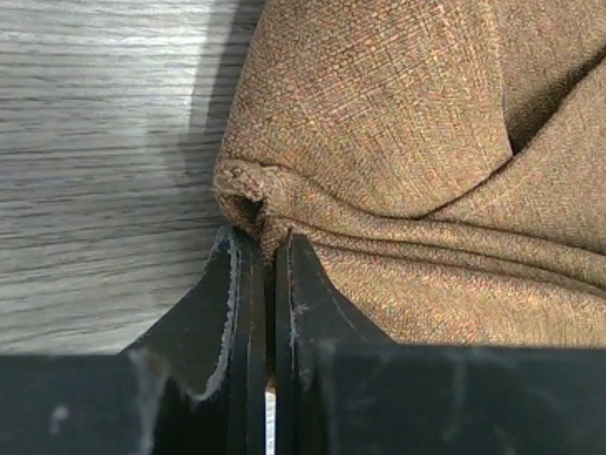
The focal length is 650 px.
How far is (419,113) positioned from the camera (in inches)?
5.83

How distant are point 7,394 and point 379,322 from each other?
5.40 inches

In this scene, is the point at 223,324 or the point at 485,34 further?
the point at 485,34

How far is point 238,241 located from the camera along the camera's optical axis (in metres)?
0.135

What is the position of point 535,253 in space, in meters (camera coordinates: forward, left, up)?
(0.183, -0.064, -0.007)

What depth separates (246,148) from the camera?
0.446ft

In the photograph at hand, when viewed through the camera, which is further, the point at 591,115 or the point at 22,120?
the point at 591,115

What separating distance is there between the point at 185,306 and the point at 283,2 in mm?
67

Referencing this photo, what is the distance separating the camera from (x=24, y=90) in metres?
0.120

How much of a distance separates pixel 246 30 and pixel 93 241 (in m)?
0.056

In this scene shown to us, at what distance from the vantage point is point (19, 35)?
116 mm

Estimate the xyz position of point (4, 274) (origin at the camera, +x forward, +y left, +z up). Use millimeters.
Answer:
(130, 60, -9)

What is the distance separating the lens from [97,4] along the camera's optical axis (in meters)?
0.121

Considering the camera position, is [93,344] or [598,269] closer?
[93,344]

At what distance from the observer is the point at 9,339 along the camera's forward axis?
0.135m

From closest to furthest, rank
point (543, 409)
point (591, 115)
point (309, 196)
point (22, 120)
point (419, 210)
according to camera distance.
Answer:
point (543, 409)
point (22, 120)
point (309, 196)
point (419, 210)
point (591, 115)

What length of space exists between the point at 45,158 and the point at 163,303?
0.144ft

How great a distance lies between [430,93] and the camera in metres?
0.147

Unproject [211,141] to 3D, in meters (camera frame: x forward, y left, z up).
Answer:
(0.143, 0.020, 0.019)

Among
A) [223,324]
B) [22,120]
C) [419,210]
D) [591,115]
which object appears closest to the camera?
[223,324]

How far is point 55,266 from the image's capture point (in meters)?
0.135

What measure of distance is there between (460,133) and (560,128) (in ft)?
0.133

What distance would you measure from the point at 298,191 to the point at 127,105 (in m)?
0.040
